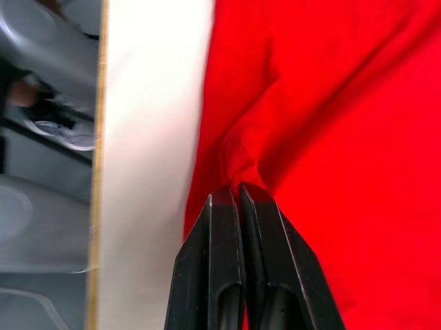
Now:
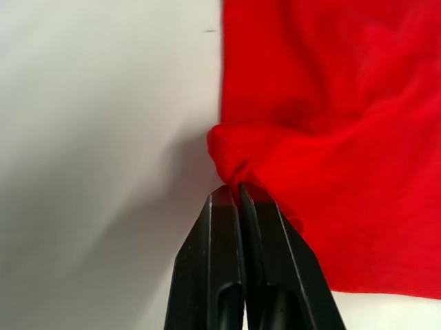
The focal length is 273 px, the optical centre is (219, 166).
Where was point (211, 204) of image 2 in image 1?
on the gripper
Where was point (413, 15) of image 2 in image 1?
out of view
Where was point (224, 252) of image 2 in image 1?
on the gripper
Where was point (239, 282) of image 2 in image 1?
on the gripper
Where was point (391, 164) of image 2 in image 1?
out of view
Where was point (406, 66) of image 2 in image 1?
out of view
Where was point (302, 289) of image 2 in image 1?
on the gripper
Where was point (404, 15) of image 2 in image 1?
out of view
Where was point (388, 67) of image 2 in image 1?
out of view
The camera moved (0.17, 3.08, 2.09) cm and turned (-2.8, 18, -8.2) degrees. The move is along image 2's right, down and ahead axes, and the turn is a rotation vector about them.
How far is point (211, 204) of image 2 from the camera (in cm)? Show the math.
Match in image 1: it moves with the camera, so can't triangulate
Estimated depth: about 7.8 cm
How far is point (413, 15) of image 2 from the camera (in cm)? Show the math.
Match in image 1: out of view, so can't triangulate
Estimated depth: about 16.5 cm
